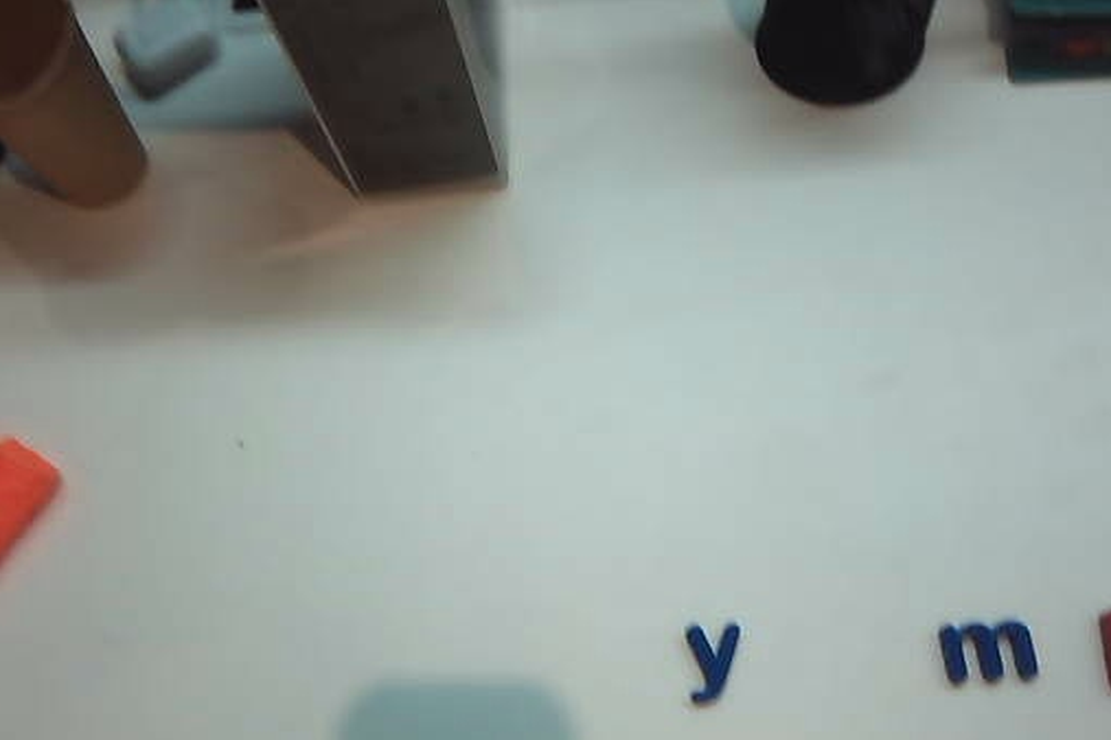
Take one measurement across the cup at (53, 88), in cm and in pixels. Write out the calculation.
Real span ≈ 6.2 cm
Edge pixels: (5, 143), (89, 48)
Span in pixels = √((89 − 5)² + (143 − 48)²) = 127 px
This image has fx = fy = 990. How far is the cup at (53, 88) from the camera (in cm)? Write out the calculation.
Distance = focal length × real span / span in pixels = 990 × 6.2 / 127 = 48.3 cm
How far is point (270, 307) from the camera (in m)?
0.515
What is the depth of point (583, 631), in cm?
43.1
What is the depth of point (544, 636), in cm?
43.2
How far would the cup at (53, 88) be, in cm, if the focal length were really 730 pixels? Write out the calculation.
Distance = focal length × real span / span in pixels = 730 × 6.2 / 127 = 35.6 cm
